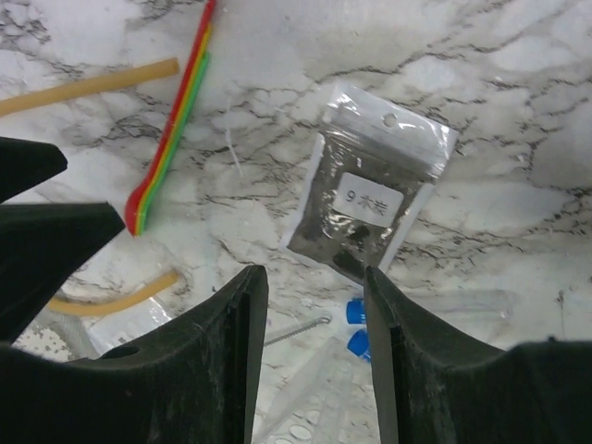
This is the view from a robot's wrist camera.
quick check: the dark packet at pixel 368,200 or the spot at pixel 516,25 closer to cam?
Answer:
The spot at pixel 516,25
Which is closer to the camera if you compare the spot at pixel 92,206 and the spot at pixel 336,240?
Answer:
The spot at pixel 92,206
Identify the one closer to the camera: the spot at pixel 92,334 or the spot at pixel 226,414.
Answer:
The spot at pixel 226,414
how far is the dark packet at pixel 368,200 from the spot at pixel 92,334 in real life
Answer:
Around 0.246 metres
Give me the direct distance from the spot at pixel 336,240 to the spot at pixel 380,153.
Answer:
Around 0.053 metres
The spot at pixel 544,339: more than 0.08 metres from the lens or not?
Answer:
Yes
